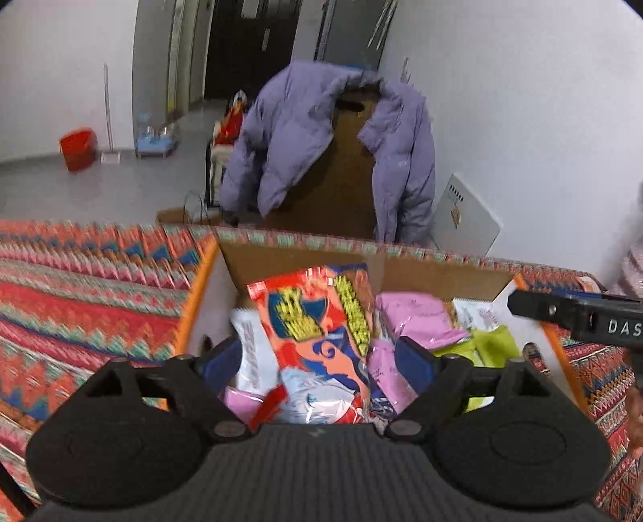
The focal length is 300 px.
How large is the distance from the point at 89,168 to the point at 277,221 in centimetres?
204.2

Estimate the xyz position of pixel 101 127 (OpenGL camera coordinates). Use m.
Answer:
(-1.802, 1.152, -1.772)

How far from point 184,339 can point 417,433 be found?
0.490ft

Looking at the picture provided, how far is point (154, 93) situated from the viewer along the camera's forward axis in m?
2.08

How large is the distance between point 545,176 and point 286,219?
34.38 inches

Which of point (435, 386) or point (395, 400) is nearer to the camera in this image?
point (435, 386)

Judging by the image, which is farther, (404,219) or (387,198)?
(404,219)

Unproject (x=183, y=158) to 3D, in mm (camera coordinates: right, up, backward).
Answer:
(-1088, 868, -2107)

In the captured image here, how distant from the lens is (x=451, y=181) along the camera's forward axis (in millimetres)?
1203

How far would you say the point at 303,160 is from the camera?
0.84m

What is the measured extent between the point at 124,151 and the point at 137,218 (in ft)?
3.33

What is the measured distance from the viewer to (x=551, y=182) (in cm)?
68.4

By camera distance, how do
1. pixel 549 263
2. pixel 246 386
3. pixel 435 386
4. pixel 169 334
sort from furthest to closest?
pixel 549 263 > pixel 169 334 > pixel 246 386 > pixel 435 386

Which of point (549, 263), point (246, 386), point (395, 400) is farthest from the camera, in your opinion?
point (549, 263)

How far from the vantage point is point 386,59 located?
6.482 ft

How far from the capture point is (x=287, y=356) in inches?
7.75

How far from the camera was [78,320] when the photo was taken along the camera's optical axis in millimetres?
215

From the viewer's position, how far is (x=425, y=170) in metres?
0.89

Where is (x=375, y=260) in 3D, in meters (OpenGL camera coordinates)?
(0.050, 0.006, -0.270)

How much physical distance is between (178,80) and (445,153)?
3141mm

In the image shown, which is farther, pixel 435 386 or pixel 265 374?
pixel 265 374

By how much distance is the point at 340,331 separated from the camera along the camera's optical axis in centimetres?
20.8

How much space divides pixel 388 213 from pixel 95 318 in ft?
2.70
